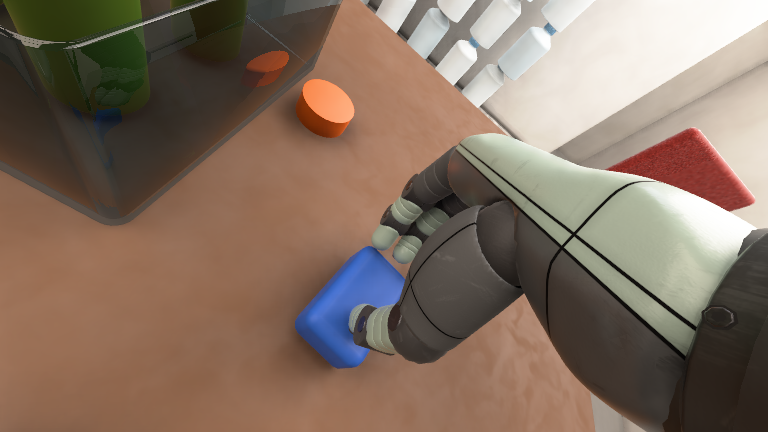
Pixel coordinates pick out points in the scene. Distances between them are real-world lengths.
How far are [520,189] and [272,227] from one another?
7.57 inches

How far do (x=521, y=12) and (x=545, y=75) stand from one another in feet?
1.72

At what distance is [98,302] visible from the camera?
0.512 feet

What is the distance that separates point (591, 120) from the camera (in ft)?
8.05

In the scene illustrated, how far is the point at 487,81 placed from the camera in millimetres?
2206

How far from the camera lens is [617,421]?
1748mm

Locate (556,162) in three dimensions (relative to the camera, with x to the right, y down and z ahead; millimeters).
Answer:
(54, -17, 89)

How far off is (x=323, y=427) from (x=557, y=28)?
245.5cm

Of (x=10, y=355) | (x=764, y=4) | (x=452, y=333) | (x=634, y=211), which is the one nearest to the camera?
(x=634, y=211)

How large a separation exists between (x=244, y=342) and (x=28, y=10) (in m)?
0.20

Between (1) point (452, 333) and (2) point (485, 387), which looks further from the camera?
(2) point (485, 387)

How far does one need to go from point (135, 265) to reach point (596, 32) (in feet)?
9.33

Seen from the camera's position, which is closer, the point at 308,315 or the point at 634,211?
the point at 634,211

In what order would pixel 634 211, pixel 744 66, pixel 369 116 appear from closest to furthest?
pixel 634 211, pixel 369 116, pixel 744 66

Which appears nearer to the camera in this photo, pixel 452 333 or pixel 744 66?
pixel 452 333

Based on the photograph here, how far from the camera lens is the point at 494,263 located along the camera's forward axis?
3.43 inches

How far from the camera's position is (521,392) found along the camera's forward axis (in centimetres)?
29.2

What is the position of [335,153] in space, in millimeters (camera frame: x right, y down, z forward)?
(-51, -66, 296)

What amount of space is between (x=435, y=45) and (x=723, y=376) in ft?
8.40

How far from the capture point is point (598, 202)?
0.07 metres

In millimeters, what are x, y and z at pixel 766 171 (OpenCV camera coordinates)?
(2577, -300, 1906)

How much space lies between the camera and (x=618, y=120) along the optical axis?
2958 mm

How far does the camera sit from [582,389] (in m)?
0.35
